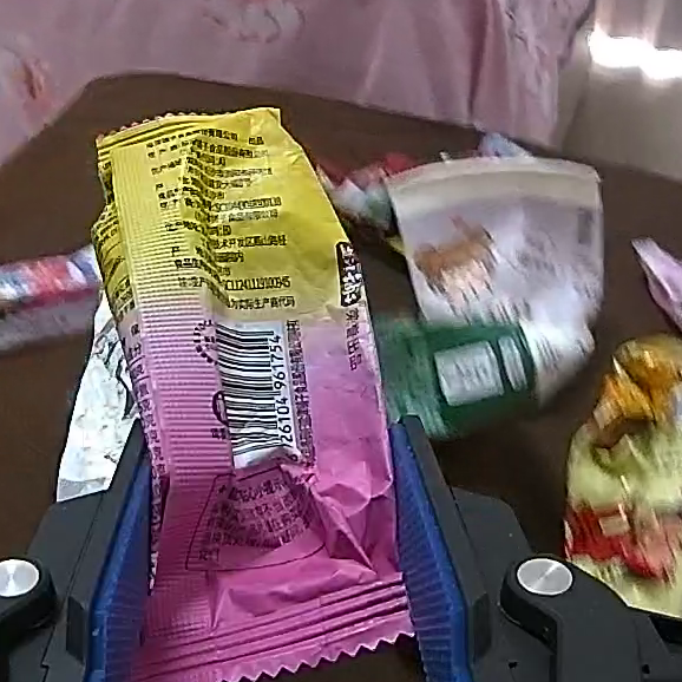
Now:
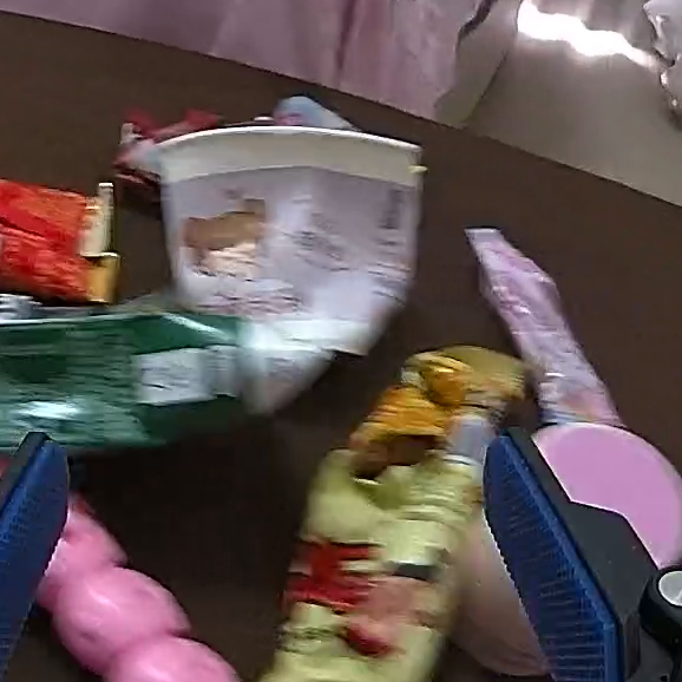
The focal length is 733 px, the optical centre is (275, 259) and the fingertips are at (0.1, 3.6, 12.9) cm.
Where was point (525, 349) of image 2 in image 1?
out of view
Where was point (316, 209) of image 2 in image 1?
[528, 231]
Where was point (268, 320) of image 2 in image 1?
[516, 326]
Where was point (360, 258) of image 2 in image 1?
[565, 272]
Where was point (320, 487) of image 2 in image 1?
[572, 462]
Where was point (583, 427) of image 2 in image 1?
out of view
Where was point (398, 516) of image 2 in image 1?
[642, 479]
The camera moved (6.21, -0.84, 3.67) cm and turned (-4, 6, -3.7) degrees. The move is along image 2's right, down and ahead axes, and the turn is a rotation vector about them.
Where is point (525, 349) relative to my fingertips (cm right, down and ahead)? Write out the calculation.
In image 1: out of view, so can't triangulate
Estimated depth ≈ 28.2 cm
Right of the camera ≈ 10.1 cm
Down from the camera ≈ 3.6 cm
From the fingertips = (right, down, depth) - fingertips = (10.1, 3.6, 28.2) - (0.1, 3.6, 12.9) = (10.0, 0.0, 15.3) cm
Would the fingertips close on that exact spot? no
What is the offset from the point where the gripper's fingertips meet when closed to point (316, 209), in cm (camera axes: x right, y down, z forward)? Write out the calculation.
In image 1: (528, 231)
Lens distortion: too large to triangulate
Estimated depth ≈ 27.0 cm
Right of the camera = (x - centre x) · depth / focal length = (316 - 275) · 27.0 / 733 = 1.5 cm
Down from the camera = (y - centre y) · depth / focal length = (209 - 259) · 27.0 / 733 = -1.8 cm
From the fingertips = (right, down, depth) - fingertips = (1.5, -1.8, 27.0) - (0.1, 3.6, 12.9) = (1.4, -5.4, 14.1) cm
Would the fingertips close on that exact spot? no
